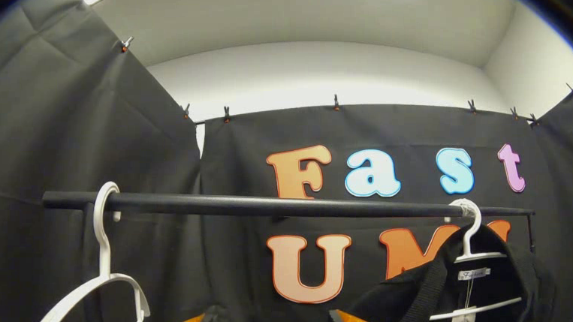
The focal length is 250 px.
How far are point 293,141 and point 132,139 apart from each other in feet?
2.293

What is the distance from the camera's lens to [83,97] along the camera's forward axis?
1.490 ft

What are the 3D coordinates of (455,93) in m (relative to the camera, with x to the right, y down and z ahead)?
(1.582, -0.823, 1.792)

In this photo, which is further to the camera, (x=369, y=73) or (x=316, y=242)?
(x=369, y=73)

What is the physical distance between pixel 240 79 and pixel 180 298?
1.933 m

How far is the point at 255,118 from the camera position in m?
1.252

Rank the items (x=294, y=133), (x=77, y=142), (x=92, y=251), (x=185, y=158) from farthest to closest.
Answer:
(x=294, y=133), (x=185, y=158), (x=77, y=142), (x=92, y=251)

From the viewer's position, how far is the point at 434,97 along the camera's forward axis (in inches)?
70.55

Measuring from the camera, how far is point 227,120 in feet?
4.204

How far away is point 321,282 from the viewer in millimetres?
824

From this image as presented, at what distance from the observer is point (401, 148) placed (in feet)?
3.324

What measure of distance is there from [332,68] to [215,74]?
1.051m

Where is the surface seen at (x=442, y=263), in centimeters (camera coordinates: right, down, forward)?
(21.3, 14.1, 24.3)

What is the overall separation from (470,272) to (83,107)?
90.5 cm

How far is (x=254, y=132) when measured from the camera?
3.944 ft

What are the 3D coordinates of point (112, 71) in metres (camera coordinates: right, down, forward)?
(-0.530, -0.360, 0.568)

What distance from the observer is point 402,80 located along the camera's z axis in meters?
1.887

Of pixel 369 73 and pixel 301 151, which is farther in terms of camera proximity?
pixel 369 73

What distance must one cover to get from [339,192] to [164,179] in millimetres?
702

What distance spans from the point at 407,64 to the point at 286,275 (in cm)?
229.8

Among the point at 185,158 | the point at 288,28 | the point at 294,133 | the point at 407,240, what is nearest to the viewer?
the point at 407,240

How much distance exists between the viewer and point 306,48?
211.6 cm

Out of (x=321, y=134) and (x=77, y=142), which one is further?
(x=321, y=134)
